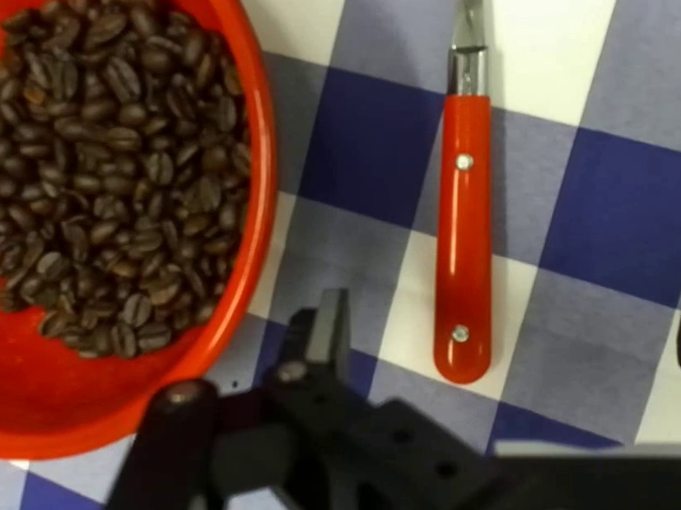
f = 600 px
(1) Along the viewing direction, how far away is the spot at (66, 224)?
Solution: Somewhere near 20.9 centimetres.
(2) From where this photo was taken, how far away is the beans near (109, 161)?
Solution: Somewhere near 19.8 centimetres.
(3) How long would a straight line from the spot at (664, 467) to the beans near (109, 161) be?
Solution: Estimated: 17.5 centimetres.
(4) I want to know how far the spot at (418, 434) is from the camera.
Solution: Roughly 9.1 centimetres from the viewpoint.
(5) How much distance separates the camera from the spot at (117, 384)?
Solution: It's 19.1 centimetres away.
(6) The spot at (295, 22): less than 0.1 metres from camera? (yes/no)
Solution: No.
